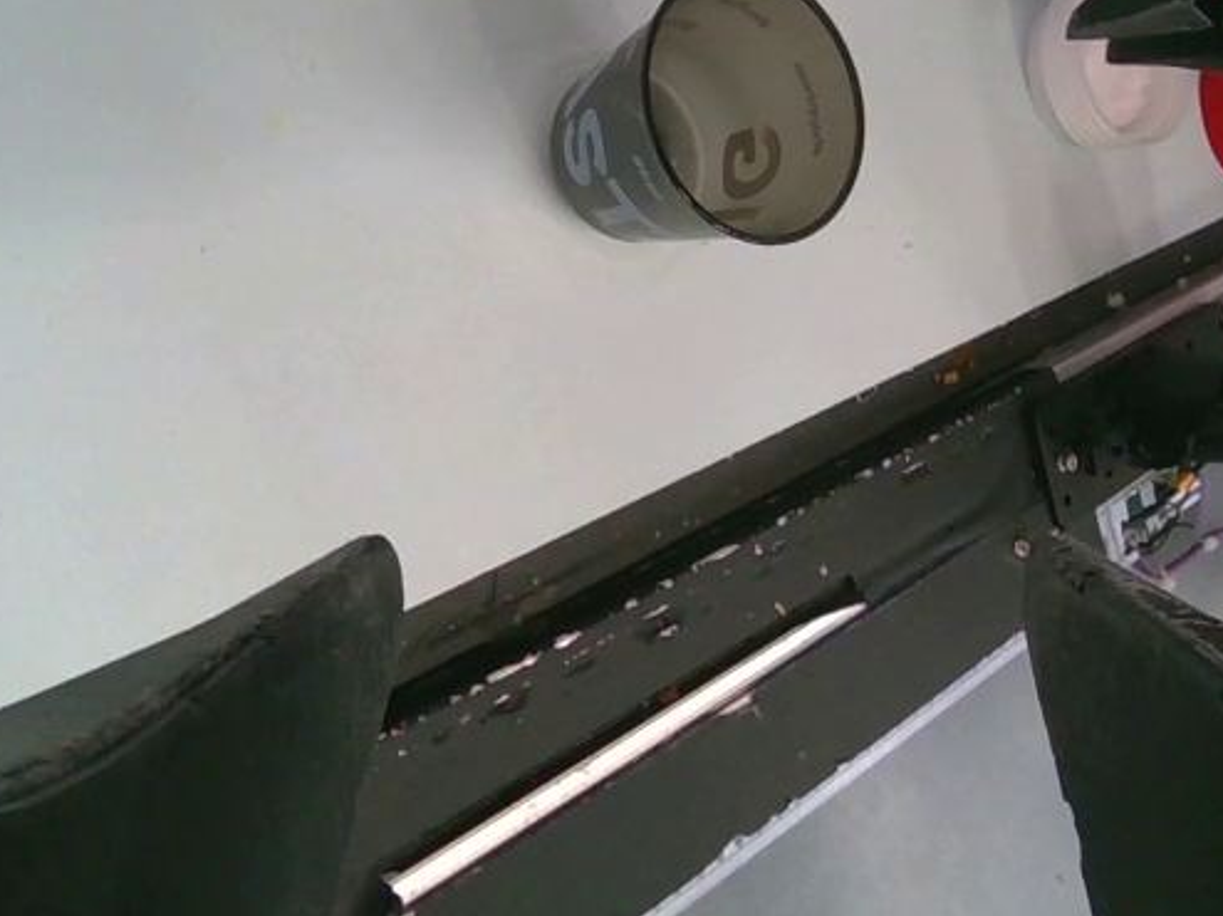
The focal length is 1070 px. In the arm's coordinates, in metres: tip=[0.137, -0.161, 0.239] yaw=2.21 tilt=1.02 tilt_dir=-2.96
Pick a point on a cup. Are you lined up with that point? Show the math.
Cup: pixel (704, 139)
Spot straight below the gripper: (287, 479)
Offset right in the image ~ 0.151 m
Offset up in the image ~ 0.127 m
Image right, in the arm's axes = (cos(yaw), sin(yaw)) = (cos(2.21), sin(2.21)) = (-0.597, 0.803)
Image up, in the arm's axes = (-sin(yaw), cos(yaw)) = (-0.803, -0.597)
Move = offset right * image right + offset up * image up = 0.151 * (-0.597, 0.803) + 0.127 * (-0.803, -0.597) = (-0.192, 0.045) m
Target = tip + move = (0.137, -0.161) + (-0.192, 0.045) = (-0.055, -0.116) m
Distance to move = sqrt((-0.192)**2 + 0.045**2) = 0.197 m
Lined up (within 0.02 m)? 0.197 >= 0.02, so no
